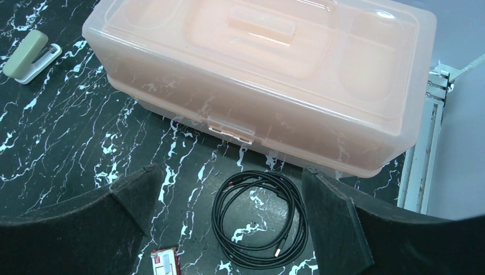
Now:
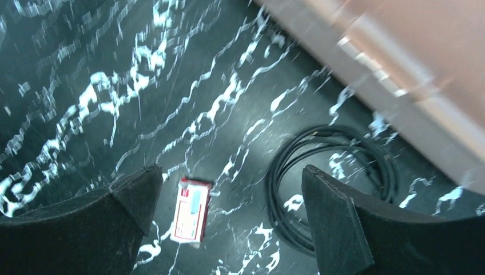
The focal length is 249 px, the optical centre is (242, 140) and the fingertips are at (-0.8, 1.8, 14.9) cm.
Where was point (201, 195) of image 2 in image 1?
[169, 257]
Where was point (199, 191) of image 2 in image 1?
[167, 254]
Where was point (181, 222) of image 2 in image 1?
out of view
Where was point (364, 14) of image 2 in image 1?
[209, 115]
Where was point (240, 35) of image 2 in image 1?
[163, 141]
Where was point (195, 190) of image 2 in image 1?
[164, 254]
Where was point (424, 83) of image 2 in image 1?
[253, 135]
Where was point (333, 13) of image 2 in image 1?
[197, 118]
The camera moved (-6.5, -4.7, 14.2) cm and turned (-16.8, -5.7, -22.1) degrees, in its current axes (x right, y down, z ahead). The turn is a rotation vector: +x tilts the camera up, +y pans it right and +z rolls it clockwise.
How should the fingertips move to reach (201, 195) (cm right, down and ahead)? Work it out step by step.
Same point in image 1: (169, 257)
Lens distortion: small
Without the rotation = (169, 257) rotated by (16.8, 5.7, 22.1) degrees = (177, 149)
Shift in y = 149 - 195 = -46 px
Pixels from centre = 149 - 140 = 9 px
Depth = (focal length · move down - pixels from centre · move ahead) / shift = (249 · (-4.7) - 9 · 14.2) / (-46) = (-1170.3 - 127.8) / (-46) = -1298.1 / (-46) = 28.2 cm
Right of the camera = (x - centre x) · depth / focal length = (201 - 242) · 28.2 / 249 = -4.6 cm
Down from the camera = (y - centre y) · depth / focal length = (195 - 140) · 28.2 / 249 = 6.2 cm
Offset = (right, down, depth) - fingertips = (-4.6, 6.2, 28.2) - (-0.8, 1.8, 14.9) = (-3.8, 4.4, 13.3) cm
If I closed now, would that point be between the fingertips? no
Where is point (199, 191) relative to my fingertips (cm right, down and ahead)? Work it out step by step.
Same point in image 1: (167, 254)
Lens distortion: small
Without the rotation = (167, 254) rotated by (16.8, 5.7, 22.1) degrees = (177, 146)
Shift in y = 146 - 191 = -45 px
Pixels from centre = 146 - 140 = 6 px
Depth = (focal length · move down - pixels from centre · move ahead) / shift = (249 · (-4.7) - 6 · 14.2) / (-45) = (-1170.3 - 85.2) / (-45) = -1255.5 / (-45) = 27.9 cm
Right of the camera = (x - centre x) · depth / focal length = (199 - 242) · 27.9 / 249 = -4.8 cm
Down from the camera = (y - centre y) · depth / focal length = (191 - 140) · 27.9 / 249 = 5.7 cm
Offset = (right, down, depth) - fingertips = (-4.8, 5.7, 27.9) - (-0.8, 1.8, 14.9) = (-4.0, 3.9, 13.0) cm
If I closed now, would that point be between the fingertips? no
